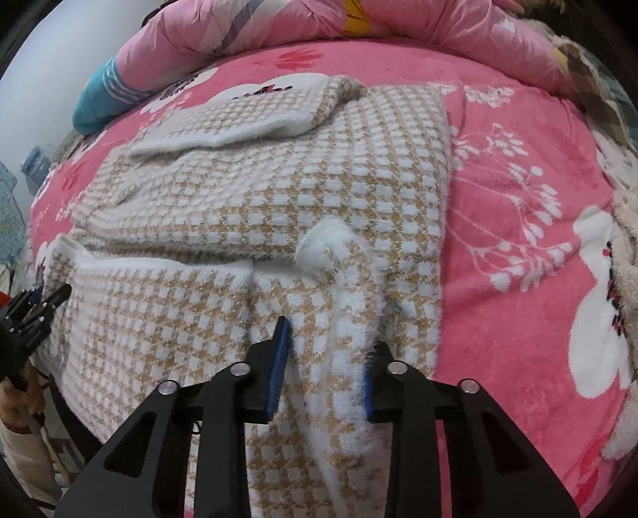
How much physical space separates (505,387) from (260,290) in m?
0.154

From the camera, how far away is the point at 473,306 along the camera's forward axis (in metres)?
0.123

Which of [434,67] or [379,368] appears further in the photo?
[434,67]

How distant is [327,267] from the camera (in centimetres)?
11.8

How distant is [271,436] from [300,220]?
11.4 cm

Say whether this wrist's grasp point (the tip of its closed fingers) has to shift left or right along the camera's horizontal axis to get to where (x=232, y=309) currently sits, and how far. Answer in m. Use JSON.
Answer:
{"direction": "left", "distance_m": 0.047}

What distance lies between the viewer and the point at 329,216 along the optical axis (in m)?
0.124

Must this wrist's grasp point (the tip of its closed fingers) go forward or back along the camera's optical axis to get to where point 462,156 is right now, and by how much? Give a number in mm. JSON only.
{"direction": "forward", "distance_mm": 28}

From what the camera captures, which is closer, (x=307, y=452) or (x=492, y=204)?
(x=307, y=452)

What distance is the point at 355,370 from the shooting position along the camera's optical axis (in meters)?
0.086

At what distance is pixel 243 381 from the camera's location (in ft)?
0.236

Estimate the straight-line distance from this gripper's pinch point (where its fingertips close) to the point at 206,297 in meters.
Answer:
0.067

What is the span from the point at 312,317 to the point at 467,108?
28.1cm

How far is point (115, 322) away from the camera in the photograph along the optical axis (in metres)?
0.133

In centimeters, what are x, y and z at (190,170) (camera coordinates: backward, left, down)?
(-16.3, 9.8, -7.2)

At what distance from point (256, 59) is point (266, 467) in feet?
2.056

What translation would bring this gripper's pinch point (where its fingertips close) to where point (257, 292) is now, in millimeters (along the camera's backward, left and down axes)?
(-3, 33, -21)

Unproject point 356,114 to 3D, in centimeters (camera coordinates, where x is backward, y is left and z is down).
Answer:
(-16.6, -3.2, -11.7)

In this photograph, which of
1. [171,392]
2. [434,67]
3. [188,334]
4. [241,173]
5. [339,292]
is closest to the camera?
[171,392]

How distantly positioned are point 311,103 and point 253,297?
0.512ft

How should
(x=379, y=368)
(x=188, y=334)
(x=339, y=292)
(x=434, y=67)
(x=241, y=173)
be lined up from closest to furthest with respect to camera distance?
(x=379, y=368)
(x=339, y=292)
(x=188, y=334)
(x=241, y=173)
(x=434, y=67)

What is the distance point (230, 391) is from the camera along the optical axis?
0.066m

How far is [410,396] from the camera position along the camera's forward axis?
0.213 ft

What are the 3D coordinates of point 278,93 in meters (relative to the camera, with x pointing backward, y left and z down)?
(-0.187, 0.034, -0.159)

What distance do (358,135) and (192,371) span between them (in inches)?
7.36

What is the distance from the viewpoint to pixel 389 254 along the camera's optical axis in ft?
0.389

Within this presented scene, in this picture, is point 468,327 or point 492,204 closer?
point 468,327
